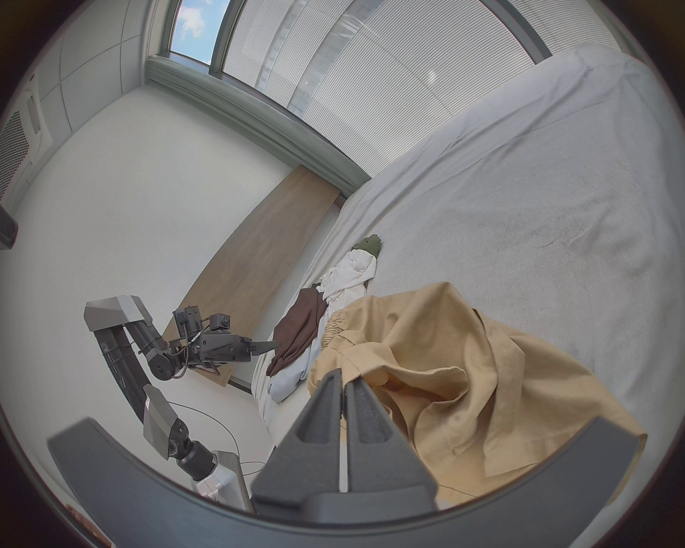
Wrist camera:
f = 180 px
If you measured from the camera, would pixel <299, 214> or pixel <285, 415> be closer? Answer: Pixel <285, 415>
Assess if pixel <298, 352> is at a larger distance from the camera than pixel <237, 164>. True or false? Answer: False
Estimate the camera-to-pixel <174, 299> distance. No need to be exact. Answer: 74 cm
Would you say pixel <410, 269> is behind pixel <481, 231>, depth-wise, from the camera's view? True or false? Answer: True
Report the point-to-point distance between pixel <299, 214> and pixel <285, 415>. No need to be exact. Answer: 109 cm
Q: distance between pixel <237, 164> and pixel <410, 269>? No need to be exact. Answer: 139 cm
